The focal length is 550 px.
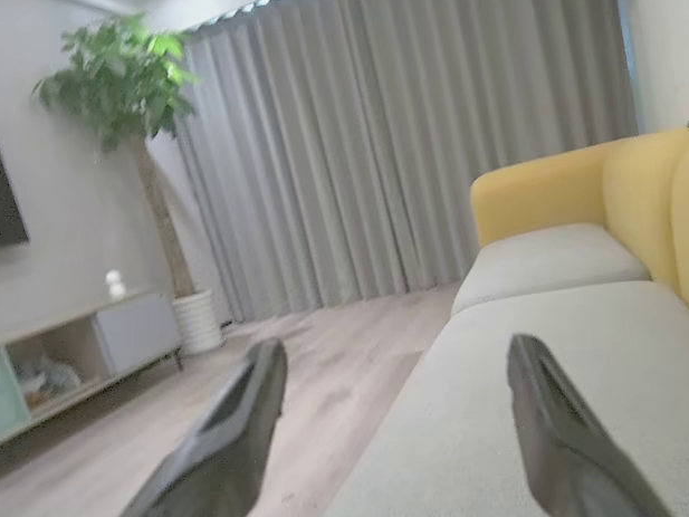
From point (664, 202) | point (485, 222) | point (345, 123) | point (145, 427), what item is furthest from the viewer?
point (345, 123)

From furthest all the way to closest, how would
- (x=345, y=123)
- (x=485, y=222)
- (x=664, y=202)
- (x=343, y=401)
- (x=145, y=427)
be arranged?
(x=345, y=123) → (x=485, y=222) → (x=145, y=427) → (x=343, y=401) → (x=664, y=202)

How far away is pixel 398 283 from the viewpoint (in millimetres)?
3698

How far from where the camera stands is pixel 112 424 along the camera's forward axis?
2.426m

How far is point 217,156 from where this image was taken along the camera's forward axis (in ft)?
13.097

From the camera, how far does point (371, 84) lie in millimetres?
3571

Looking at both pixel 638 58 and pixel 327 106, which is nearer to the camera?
pixel 638 58

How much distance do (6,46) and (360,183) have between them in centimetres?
201.5

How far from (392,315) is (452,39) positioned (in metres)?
1.692

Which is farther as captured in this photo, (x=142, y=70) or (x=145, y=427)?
(x=142, y=70)

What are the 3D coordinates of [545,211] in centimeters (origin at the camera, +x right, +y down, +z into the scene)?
(93.7, -21.8, 253.1)

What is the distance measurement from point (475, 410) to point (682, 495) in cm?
32.5

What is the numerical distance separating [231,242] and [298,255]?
20.42 inches

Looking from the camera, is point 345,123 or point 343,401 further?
point 345,123

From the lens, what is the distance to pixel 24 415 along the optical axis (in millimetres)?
2186

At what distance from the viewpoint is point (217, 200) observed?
4042 millimetres

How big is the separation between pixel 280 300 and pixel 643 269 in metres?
2.821

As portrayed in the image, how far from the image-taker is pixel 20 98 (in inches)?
116.61

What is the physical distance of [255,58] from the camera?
149.51 inches

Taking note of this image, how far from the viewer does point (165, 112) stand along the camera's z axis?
10.411ft

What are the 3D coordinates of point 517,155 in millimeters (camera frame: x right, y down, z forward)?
(1054, -622, 3344)

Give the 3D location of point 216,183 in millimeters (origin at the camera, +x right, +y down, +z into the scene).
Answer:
(-895, -517, 4030)

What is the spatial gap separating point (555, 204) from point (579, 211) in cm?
10.9
